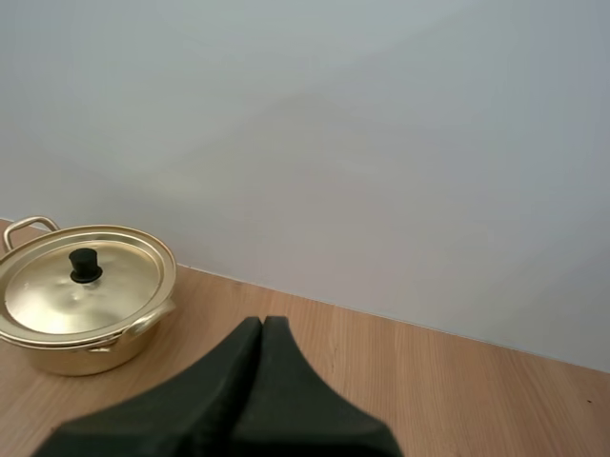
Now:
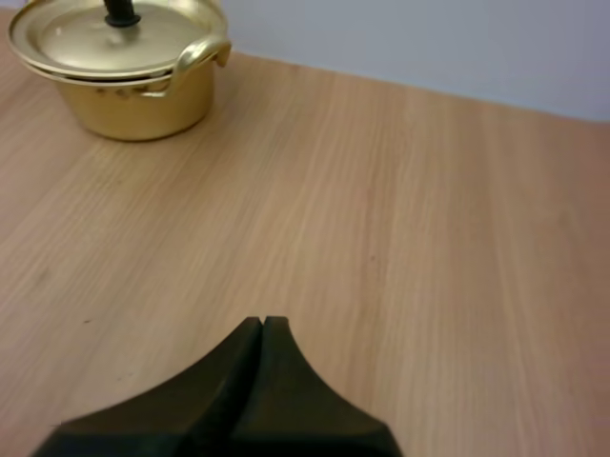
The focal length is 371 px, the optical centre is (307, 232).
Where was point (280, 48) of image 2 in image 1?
[226, 268]
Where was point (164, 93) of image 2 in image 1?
[111, 349]
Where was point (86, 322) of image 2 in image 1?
out of view
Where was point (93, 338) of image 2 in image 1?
out of view
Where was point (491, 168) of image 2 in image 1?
[400, 397]
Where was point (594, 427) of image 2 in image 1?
out of view
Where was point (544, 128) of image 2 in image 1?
[446, 349]
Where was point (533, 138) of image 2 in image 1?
[437, 361]
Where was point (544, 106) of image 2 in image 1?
[446, 327]
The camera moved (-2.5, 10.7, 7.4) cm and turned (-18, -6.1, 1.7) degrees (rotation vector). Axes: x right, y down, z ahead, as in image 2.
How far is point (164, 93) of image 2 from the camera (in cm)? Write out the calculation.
Match in image 1: (111, 349)
Lens distortion: small
Corrected for the turn = (111, 349) rotated by (18, 6.1, -1.7) degrees = (168, 231)
Parallax in y = 231 - 93 = 138 px
Pixels from centre = 231 - 232 = -1 px
Depth = (focal length * move down - pixels from centre * move ahead) / parallax = (371 * 10.7 - (-1) * 7.4) / 138 = (3969.7 - (-7.4)) / 138 = 3977.1 / 138 = 28.8 cm
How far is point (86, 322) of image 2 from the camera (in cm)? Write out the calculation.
Match in image 1: out of view, so can't triangulate
Depth by eye: about 22.6 cm
